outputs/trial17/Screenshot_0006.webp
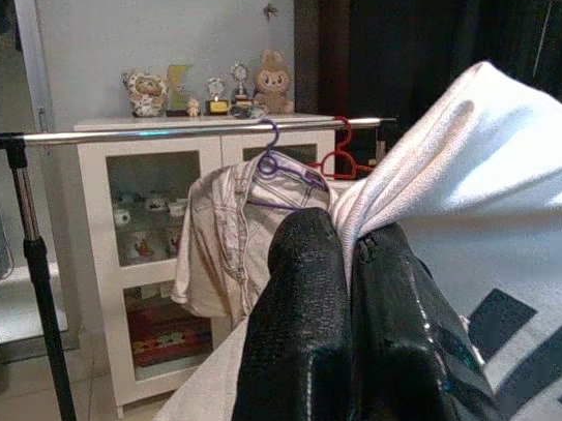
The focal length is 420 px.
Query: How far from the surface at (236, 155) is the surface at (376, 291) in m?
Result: 1.067
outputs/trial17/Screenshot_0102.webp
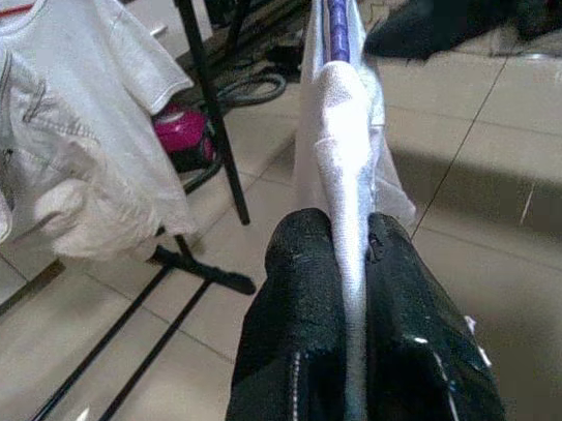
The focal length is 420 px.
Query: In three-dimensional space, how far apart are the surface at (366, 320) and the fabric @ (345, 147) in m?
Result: 0.034
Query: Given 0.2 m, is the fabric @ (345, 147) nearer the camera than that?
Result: yes
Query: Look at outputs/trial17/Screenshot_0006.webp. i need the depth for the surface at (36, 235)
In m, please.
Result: 0.712
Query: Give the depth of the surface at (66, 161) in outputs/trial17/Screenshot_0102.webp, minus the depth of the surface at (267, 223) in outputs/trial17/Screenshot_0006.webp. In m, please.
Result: -0.231
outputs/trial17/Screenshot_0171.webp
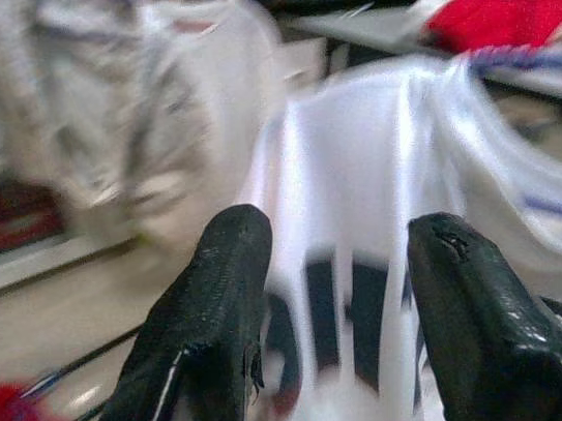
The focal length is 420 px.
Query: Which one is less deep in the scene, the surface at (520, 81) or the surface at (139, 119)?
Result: surface at (520, 81)
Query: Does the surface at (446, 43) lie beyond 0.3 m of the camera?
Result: yes
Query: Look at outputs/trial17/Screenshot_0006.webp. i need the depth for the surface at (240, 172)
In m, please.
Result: 0.838
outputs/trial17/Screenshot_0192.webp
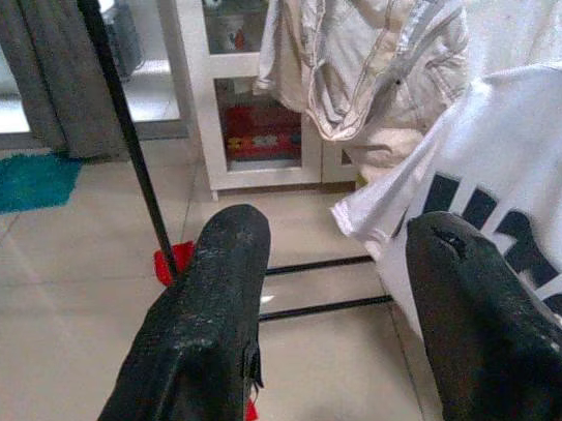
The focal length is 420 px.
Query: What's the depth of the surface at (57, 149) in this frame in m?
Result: 1.330
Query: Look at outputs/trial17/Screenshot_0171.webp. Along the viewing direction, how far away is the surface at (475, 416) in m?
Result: 0.064
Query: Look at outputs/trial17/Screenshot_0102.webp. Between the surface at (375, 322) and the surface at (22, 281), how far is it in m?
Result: 1.221
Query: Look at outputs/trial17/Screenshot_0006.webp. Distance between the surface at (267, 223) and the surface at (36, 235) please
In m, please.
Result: 0.404
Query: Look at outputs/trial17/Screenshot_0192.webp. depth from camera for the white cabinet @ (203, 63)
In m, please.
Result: 1.010
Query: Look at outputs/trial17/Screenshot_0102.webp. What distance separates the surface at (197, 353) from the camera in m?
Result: 0.920
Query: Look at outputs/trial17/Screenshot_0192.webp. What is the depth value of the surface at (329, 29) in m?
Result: 0.703
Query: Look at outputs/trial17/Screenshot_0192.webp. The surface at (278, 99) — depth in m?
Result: 0.817
